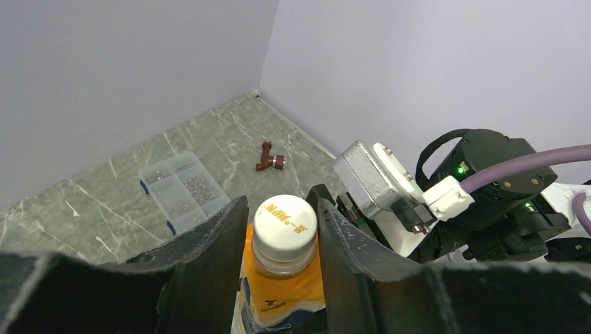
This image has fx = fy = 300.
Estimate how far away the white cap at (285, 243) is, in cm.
14.0
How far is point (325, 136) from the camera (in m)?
0.974
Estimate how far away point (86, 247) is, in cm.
57.7
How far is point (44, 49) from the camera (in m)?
0.468
